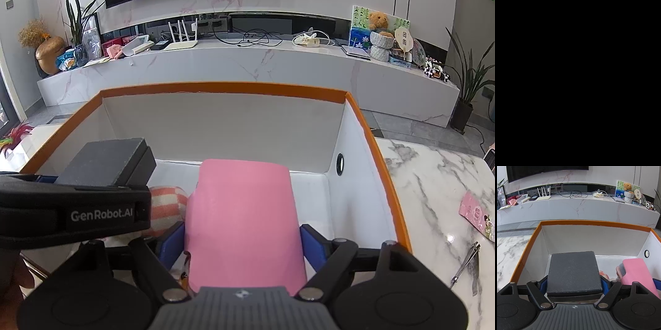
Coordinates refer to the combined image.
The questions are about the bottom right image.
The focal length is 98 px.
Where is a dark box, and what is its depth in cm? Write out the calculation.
Pixel: (574, 275)
Edges: (547, 278), (599, 275)
Apparent span = sqrt((599 - 547)**2 + (278 - 275)**2) = 52 px
Physical span ~ 6.7 cm
Distance = focal length * physical span / apparent span = 98 * 6.7 / 52 = 12.6 cm
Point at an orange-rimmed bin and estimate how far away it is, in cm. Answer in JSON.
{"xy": [595, 222], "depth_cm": 20.6}
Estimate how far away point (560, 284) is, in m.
0.11
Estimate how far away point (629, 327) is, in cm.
3.5
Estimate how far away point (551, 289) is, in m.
0.11
